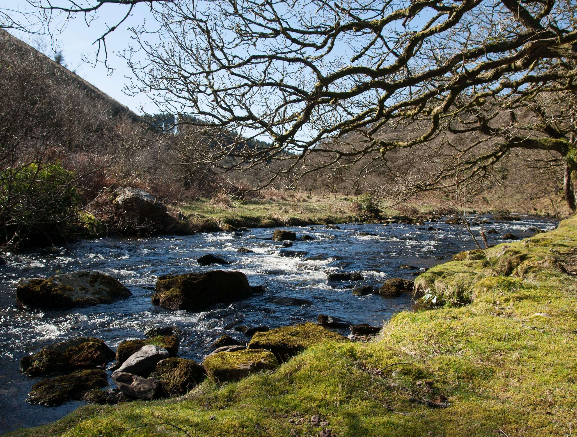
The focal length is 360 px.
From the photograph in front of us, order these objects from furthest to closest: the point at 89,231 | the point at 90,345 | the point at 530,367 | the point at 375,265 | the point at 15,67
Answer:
the point at 89,231, the point at 375,265, the point at 15,67, the point at 90,345, the point at 530,367

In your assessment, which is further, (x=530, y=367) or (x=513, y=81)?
(x=513, y=81)

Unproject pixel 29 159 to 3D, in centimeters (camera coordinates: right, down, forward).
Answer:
(-617, -140, 862)

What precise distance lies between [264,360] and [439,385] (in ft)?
6.39

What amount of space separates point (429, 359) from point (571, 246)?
5.51 metres

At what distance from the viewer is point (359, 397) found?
3086mm

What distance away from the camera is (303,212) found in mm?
26906

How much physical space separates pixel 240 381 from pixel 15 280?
8518 mm

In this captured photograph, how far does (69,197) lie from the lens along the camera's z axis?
42.6 ft

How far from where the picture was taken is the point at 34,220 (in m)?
4.84

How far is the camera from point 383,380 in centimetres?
338

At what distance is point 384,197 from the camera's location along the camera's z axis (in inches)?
332

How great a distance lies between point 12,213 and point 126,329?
2879 mm

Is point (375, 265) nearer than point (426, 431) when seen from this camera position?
No

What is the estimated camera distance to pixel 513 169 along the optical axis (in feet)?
46.5

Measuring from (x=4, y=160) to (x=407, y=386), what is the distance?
6.86 metres

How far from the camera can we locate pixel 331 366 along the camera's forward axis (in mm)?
3605

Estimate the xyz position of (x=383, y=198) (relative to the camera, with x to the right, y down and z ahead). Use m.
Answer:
(2.24, -0.48, 8.51)

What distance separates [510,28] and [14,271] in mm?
13372

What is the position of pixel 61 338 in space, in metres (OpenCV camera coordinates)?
(-3.89, 2.06, 6.20)

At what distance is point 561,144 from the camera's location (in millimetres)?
7941

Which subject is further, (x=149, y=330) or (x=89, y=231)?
(x=89, y=231)

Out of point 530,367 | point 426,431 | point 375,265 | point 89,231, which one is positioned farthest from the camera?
point 89,231
